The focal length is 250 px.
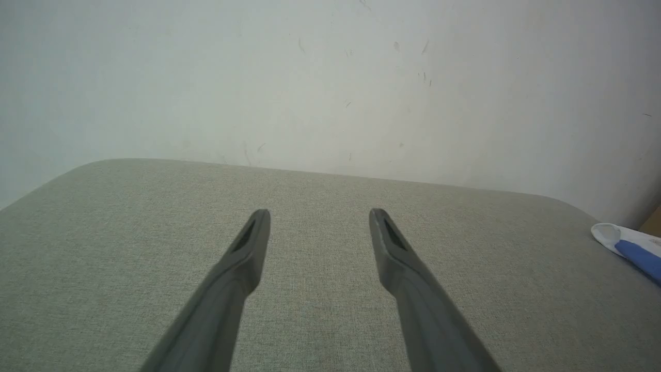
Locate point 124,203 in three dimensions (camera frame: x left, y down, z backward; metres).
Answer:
(0.282, 0.010, -0.342)

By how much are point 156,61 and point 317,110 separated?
37.9cm

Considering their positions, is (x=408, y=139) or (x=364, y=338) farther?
(x=408, y=139)

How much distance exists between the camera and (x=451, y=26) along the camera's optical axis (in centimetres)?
55.2

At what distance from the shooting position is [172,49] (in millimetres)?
550

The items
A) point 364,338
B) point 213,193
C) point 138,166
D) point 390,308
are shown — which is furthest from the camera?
point 138,166

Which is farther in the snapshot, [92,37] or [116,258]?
[92,37]

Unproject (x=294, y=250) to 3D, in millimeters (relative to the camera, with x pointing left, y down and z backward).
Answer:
(41, 62, -292)

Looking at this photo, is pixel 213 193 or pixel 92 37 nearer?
pixel 213 193

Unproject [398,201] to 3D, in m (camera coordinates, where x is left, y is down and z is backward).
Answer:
(-0.117, 0.008, -0.441)

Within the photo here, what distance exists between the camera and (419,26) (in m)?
0.55

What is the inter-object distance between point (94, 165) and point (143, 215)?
0.25m

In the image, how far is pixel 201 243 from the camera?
0.29 metres

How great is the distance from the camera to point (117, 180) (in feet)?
1.33

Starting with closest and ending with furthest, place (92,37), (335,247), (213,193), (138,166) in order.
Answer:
1. (335,247)
2. (213,193)
3. (138,166)
4. (92,37)

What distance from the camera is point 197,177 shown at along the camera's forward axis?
43.5cm

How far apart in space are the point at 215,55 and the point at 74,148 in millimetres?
466

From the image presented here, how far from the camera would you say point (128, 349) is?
0.19 m

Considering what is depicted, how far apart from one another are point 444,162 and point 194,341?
0.75 m

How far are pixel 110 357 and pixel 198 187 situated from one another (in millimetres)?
256

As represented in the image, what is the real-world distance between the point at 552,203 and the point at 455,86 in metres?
0.36

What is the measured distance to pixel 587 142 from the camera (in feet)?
2.29

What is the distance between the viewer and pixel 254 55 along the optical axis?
0.56 meters
